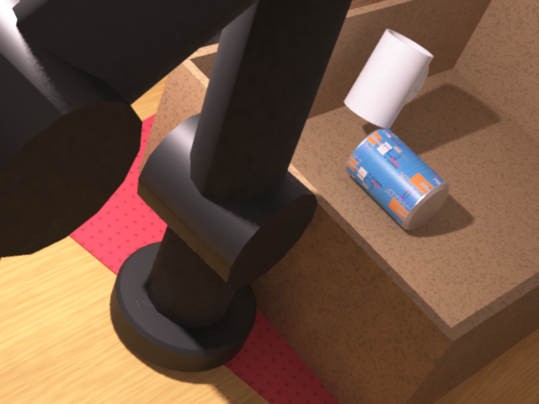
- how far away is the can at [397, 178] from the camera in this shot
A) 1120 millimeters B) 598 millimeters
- A)
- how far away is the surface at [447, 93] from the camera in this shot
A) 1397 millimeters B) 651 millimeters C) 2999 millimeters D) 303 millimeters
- A)
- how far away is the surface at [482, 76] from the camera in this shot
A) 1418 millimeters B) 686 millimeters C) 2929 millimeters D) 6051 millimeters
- A)
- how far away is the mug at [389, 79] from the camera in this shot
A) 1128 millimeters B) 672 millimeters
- A)
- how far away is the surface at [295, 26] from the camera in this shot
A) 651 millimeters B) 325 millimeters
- A)
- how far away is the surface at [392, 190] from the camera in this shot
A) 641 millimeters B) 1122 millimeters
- B)
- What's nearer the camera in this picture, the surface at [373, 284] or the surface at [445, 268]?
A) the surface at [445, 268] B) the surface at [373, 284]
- B)
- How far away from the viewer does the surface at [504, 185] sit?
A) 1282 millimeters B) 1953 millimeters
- A)
